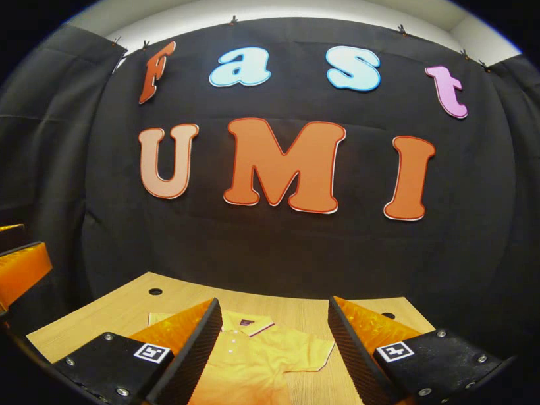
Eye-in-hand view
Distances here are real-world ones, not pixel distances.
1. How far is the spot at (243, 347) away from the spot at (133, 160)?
Around 84.1 cm
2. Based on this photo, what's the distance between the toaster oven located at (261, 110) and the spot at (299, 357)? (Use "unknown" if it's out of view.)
unknown
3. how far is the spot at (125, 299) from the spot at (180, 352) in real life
Around 64.6 cm
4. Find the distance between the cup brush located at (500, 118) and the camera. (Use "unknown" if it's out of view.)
unknown
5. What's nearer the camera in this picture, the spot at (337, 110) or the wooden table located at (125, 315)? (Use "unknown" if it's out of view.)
The wooden table located at (125, 315)
